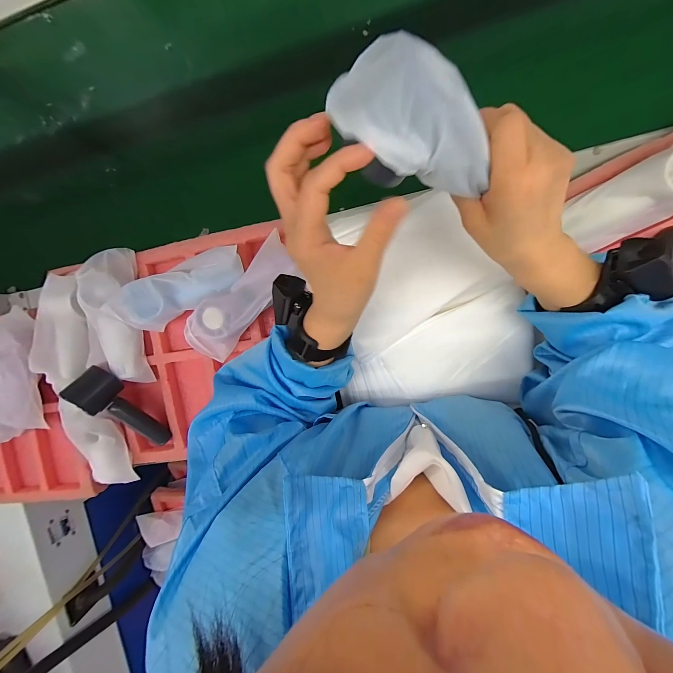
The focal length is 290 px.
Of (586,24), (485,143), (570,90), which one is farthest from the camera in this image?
(570,90)

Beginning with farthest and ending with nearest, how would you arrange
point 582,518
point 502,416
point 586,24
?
point 586,24, point 502,416, point 582,518

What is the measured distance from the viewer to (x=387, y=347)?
15.12 inches

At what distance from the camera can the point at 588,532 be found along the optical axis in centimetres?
15.5

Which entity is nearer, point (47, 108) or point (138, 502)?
point (47, 108)

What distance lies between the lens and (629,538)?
142 mm

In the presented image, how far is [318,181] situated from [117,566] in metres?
0.89

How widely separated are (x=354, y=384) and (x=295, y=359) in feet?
0.45

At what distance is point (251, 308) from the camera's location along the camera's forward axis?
0.38 m

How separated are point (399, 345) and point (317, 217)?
0.757 ft

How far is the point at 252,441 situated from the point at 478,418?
227 millimetres

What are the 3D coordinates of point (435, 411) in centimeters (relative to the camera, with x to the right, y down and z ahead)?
(11.4, 8.7, 33.5)

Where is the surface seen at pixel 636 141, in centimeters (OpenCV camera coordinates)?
(35.0, -22.7, 33.9)

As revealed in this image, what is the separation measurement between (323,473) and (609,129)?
2.142ft

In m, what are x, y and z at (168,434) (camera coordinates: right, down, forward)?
(-0.265, 0.154, 0.458)

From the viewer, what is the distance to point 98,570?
0.61m

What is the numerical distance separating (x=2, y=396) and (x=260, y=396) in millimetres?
448

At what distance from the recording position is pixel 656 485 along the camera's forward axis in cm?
16.4

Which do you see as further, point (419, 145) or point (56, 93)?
point (56, 93)

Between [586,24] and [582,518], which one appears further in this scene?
[586,24]

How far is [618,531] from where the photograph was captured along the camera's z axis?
14.6cm

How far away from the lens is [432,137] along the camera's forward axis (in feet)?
0.54

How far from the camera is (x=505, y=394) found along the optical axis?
1.217 feet
